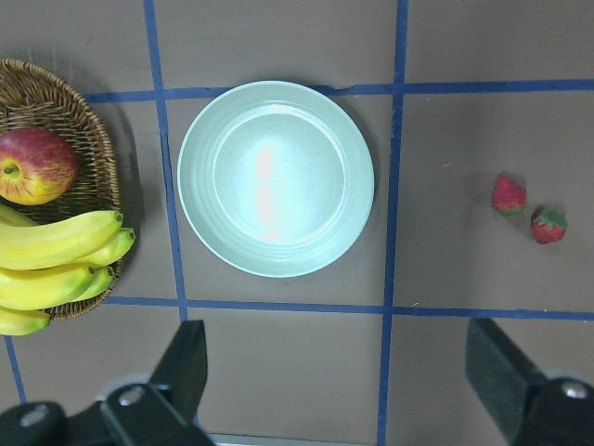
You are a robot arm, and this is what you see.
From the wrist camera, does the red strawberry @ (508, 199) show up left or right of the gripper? right
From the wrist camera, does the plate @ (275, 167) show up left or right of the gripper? left
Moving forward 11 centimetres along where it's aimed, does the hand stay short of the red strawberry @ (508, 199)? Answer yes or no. yes
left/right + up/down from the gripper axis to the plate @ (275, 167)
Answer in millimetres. left 48, then up 34
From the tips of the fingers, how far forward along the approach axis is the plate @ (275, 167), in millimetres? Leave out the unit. 297
